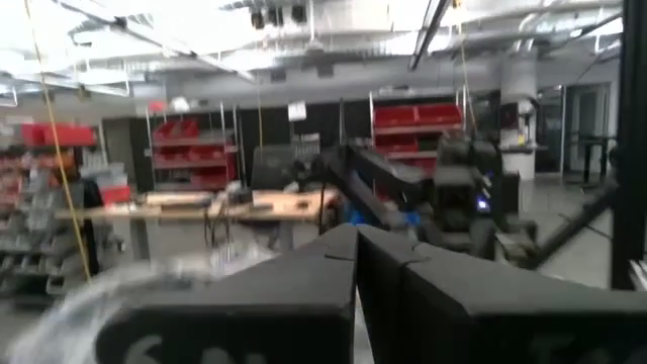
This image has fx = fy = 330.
[INFO] viewer distance to point <154, 126>: 13.9 feet
[INFO] nearest to cam (point <37, 210>|point <578, 347>): Point <578, 347>
[INFO] more distant: point <296, 165> or point <403, 114>: Point <403, 114>
[INFO] point <37, 250> z-depth: 7.0 feet
[INFO] depth to point <47, 241>: 7.0 feet
